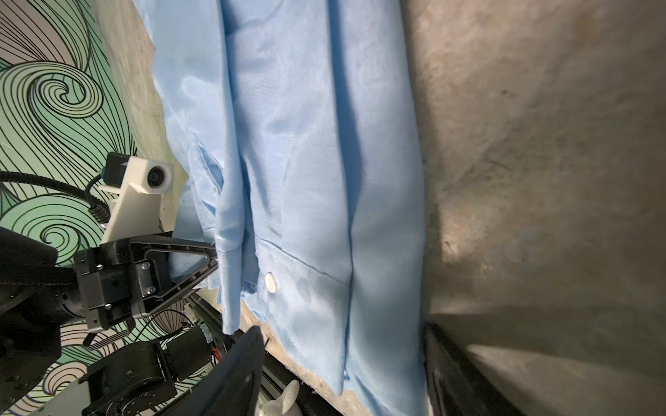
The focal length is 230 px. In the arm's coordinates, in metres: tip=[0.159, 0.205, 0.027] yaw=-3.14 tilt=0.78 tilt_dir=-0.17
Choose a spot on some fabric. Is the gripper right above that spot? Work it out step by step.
Fabric: at (283, 80)
Going straight down, the gripper lands at: (351, 327)
Error right in the picture: about -0.042 m
Error up in the picture: about 0.092 m
Picture right, in the arm's axes = (cos(yaw), sin(yaw)) = (cos(-3.14), sin(-3.14)) = (-1.000, -0.002)
Picture up, in the arm's axes = (-sin(yaw), cos(yaw)) = (0.002, -1.000)
Move = error right * picture right + error up * picture up = -0.042 * (-1.000, -0.002) + 0.092 * (0.002, -1.000) = (0.042, -0.092) m
Target = tip + move = (0.159, 0.205) + (0.042, -0.092) = (0.201, 0.113) m
Length of the move = sqrt(0.042^2 + (-0.092)^2) = 0.101 m
Lined up (within 0.02 m)? 0.101 >= 0.02, so no
